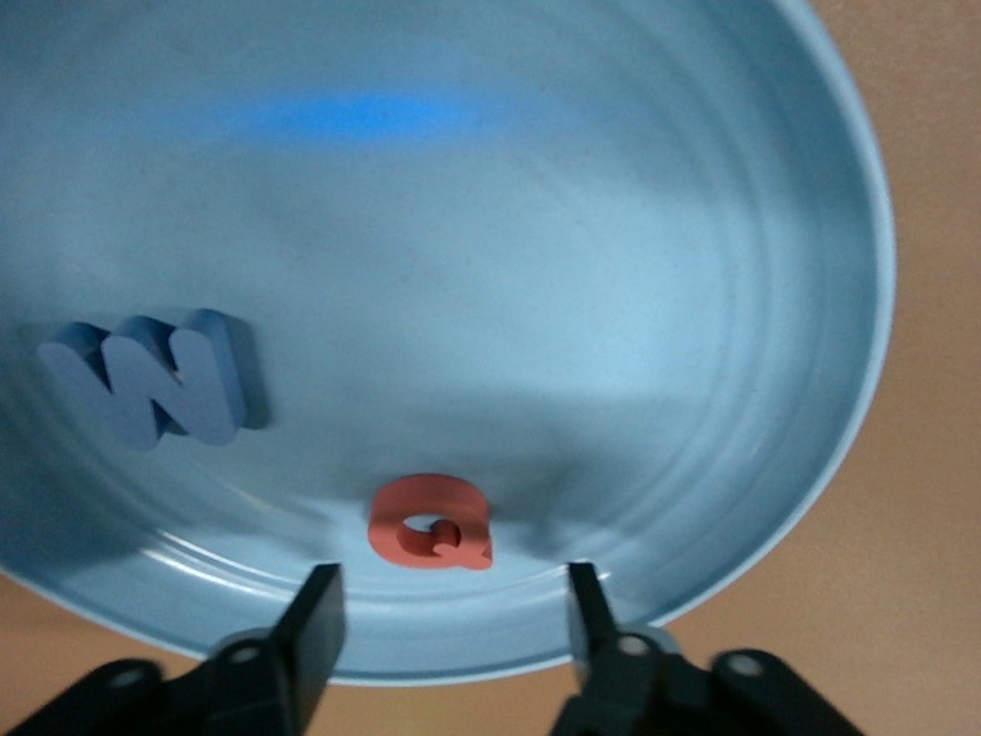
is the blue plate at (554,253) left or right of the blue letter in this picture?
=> Right.
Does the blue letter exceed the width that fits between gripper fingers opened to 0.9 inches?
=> Yes.
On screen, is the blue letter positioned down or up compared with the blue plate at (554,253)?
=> Down.
